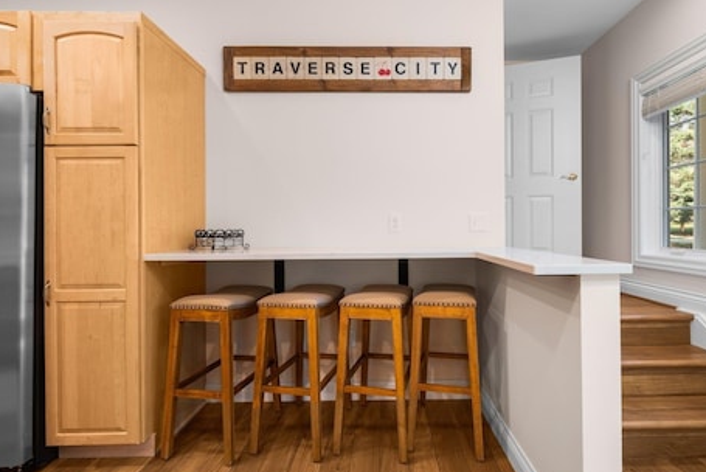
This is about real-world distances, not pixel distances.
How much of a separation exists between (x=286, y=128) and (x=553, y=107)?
2.02 metres

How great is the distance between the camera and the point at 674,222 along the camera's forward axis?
2781mm

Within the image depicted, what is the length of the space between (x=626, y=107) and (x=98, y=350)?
144 inches

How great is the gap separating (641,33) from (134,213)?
3393 mm

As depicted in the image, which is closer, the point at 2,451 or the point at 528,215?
the point at 2,451

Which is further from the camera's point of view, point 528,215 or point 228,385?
point 528,215

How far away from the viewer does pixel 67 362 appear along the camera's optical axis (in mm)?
2024

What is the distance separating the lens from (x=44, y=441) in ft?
6.66

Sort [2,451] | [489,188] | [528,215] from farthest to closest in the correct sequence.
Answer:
[528,215] → [489,188] → [2,451]

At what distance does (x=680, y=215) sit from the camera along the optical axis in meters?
2.73

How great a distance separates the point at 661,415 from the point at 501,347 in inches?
31.5

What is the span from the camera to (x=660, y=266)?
2681 millimetres

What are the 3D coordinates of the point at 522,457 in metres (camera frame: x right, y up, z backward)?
(0.69, -0.89, -1.69)

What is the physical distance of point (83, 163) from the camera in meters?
2.01

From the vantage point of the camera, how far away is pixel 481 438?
1845 mm

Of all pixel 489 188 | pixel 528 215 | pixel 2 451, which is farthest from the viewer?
pixel 528 215

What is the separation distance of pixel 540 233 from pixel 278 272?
200 cm

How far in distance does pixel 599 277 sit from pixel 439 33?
1.94 meters

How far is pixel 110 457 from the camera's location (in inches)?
82.6

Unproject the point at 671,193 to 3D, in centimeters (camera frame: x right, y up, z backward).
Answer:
(224, 30, -282)

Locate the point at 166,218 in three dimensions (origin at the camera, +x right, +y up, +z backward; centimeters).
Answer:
(-91, 9, -224)

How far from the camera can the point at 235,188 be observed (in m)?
2.68

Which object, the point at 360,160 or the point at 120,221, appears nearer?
the point at 120,221
